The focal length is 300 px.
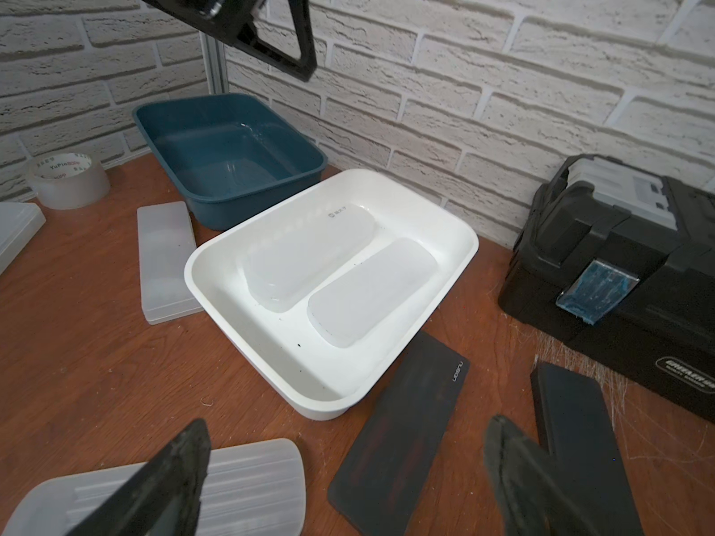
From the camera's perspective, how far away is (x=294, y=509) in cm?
25.3

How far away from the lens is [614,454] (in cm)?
31.5

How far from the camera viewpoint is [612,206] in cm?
32.9

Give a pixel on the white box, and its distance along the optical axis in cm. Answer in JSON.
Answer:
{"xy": [166, 260], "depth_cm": 39.3}

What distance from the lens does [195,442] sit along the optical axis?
8.5 centimetres

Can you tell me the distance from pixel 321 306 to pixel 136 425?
0.21 metres

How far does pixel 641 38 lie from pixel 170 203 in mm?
671

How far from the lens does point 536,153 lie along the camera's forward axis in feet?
1.61

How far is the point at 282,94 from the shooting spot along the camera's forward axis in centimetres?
67.6

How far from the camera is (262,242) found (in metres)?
0.41

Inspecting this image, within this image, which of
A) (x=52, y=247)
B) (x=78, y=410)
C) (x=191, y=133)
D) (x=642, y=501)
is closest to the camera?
(x=78, y=410)

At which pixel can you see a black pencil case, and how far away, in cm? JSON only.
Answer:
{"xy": [405, 426], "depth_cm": 30.3}

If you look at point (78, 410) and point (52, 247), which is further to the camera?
point (52, 247)

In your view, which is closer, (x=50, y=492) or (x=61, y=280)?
(x=50, y=492)

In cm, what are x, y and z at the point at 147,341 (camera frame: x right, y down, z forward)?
(-24.3, 8.0, 34.3)

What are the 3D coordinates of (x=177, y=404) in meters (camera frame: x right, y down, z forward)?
(-0.184, 0.130, 0.304)

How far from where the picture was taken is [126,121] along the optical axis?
60.6 centimetres

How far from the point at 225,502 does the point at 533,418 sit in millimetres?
329

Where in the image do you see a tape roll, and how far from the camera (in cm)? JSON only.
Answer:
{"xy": [68, 182], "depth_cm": 44.4}

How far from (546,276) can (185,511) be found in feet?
1.32
